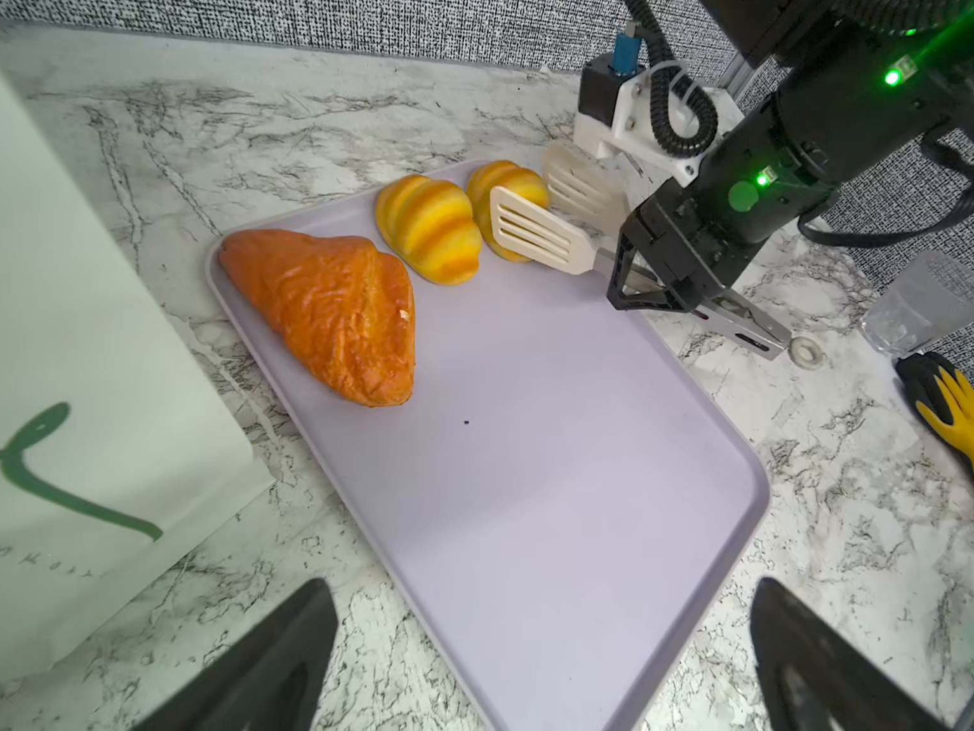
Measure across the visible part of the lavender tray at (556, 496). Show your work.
True span: about 27.0 cm
Opposite edges: (361, 528), (659, 338)
Span in the image = sqrt((659 - 361)^2 + (528 - 338)^2) = 353 px
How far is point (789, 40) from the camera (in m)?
0.183
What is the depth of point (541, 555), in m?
0.270
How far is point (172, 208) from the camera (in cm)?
29.4
